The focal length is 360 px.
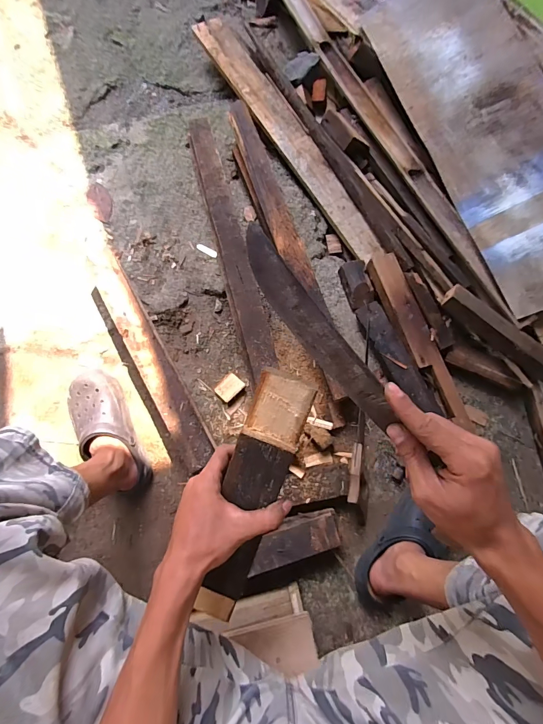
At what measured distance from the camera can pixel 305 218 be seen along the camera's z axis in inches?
38.38

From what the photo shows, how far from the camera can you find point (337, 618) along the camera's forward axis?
2.375ft

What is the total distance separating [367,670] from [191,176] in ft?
3.640

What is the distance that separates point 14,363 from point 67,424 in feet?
0.641

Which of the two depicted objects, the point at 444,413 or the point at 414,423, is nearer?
the point at 414,423

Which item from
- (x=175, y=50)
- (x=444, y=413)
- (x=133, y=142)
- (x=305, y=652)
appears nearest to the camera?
(x=305, y=652)

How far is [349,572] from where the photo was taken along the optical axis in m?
0.747

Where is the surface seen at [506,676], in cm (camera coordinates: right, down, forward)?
(22.9, 30.6, 35.4)

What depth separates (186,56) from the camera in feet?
3.800

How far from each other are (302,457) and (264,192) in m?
0.638

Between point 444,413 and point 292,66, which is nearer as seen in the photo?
point 444,413

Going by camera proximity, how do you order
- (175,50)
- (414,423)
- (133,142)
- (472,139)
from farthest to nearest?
(175,50), (133,142), (472,139), (414,423)

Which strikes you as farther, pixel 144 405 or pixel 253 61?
pixel 253 61

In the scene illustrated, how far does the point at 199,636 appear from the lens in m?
0.427

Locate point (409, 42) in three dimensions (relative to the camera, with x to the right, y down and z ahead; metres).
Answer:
(0.354, -0.820, 0.933)

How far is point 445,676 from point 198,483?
1.054ft

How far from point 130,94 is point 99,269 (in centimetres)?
69.0

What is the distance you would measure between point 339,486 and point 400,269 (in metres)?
0.515

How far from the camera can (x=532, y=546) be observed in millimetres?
289

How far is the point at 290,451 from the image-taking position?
357 mm

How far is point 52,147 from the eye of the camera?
1041 mm

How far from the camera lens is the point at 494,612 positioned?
39.3cm

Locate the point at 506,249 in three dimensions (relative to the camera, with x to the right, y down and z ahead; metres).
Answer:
(0.539, -0.258, 0.832)
